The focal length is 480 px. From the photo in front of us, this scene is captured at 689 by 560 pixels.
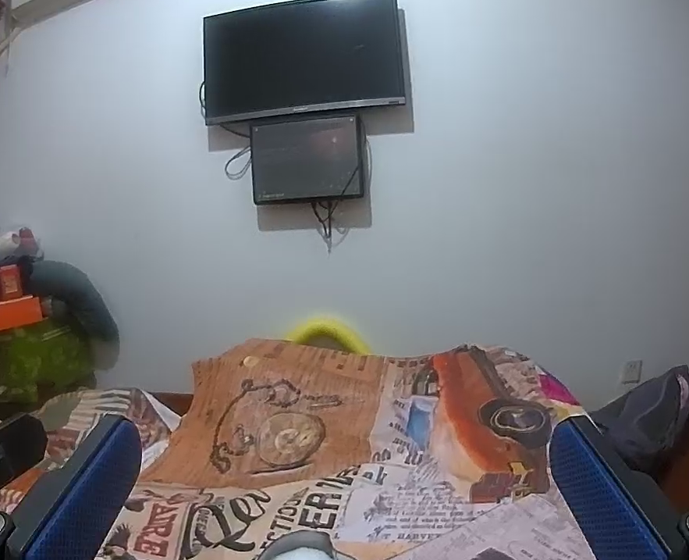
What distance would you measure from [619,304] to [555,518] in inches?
55.39

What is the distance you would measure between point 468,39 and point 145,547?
5.669 feet

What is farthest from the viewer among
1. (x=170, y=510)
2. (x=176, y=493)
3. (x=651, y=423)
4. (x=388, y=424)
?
(x=651, y=423)

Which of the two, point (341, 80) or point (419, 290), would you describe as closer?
point (341, 80)

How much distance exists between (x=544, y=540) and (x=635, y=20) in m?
1.864

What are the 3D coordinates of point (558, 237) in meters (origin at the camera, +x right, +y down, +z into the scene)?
(0.764, -0.155, 1.605)

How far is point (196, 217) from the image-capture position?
177.0 cm

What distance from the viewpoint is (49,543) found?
0.217 feet

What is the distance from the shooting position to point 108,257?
6.040 ft

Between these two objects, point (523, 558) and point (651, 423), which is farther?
point (651, 423)

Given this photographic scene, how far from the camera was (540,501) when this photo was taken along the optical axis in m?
0.506

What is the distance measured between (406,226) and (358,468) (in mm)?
1118

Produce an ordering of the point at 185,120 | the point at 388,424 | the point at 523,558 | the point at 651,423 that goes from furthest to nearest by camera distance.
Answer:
1. the point at 185,120
2. the point at 651,423
3. the point at 388,424
4. the point at 523,558

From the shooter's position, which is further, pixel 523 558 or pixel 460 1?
pixel 460 1

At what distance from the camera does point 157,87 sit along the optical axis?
1.717m

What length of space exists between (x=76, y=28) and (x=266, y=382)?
1880mm

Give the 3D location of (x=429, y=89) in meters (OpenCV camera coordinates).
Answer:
(0.299, -0.669, 1.589)

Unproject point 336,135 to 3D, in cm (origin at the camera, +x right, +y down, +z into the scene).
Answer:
(-2.6, -48.9, 158.7)

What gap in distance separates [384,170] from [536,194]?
0.547 m

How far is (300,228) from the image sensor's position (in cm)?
172.7

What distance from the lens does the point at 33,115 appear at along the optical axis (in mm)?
1804

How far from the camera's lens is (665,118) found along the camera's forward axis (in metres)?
1.467

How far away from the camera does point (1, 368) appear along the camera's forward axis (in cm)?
147.6
